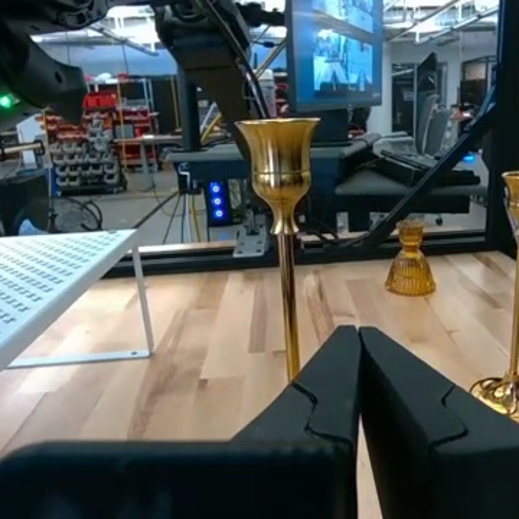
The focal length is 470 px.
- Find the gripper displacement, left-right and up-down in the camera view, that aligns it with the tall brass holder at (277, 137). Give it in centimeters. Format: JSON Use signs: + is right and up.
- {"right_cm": -2.5, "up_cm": 4.0}
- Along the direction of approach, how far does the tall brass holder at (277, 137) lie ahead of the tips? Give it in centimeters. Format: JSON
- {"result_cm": 8.9}
